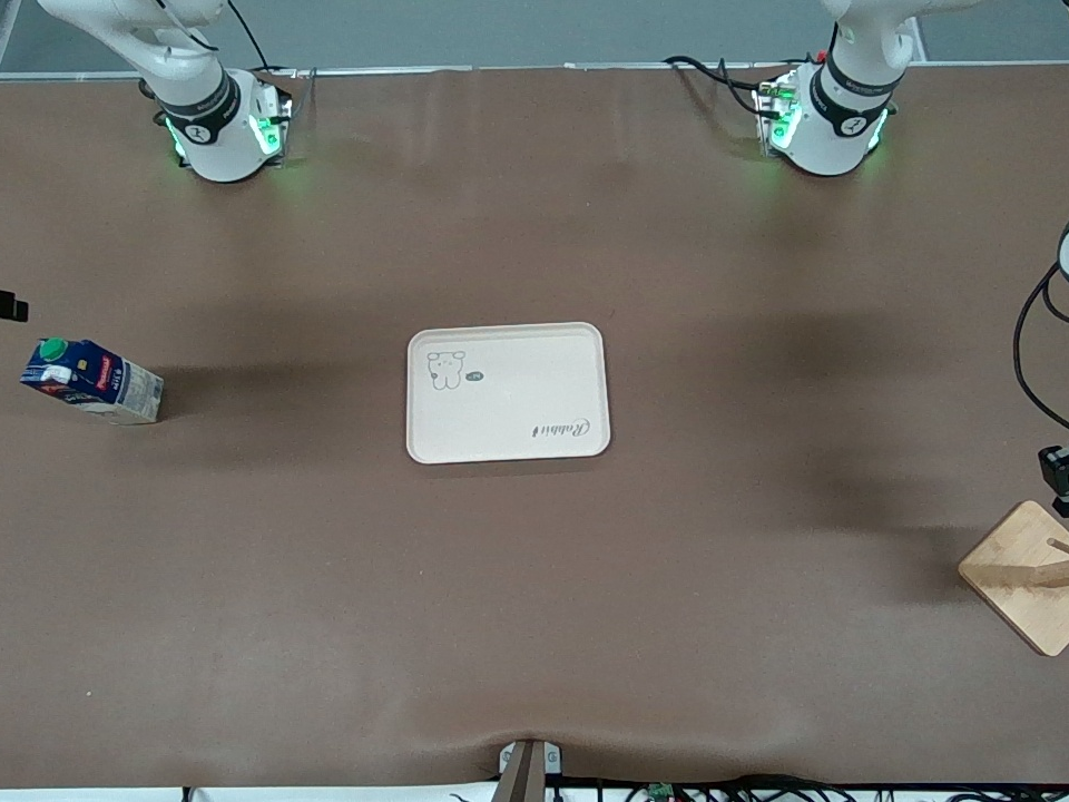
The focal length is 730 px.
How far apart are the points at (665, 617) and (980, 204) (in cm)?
88.5
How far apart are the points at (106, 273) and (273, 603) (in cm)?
63.4
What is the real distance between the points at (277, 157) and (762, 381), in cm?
91.2
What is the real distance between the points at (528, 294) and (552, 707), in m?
0.622
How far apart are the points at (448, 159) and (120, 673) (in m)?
0.940
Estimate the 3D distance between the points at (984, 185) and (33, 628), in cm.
164.3
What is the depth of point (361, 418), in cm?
112.8
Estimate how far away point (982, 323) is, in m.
1.162
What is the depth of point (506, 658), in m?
1.002
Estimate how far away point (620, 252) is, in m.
1.222
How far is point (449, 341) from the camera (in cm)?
116.4
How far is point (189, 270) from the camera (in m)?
1.226
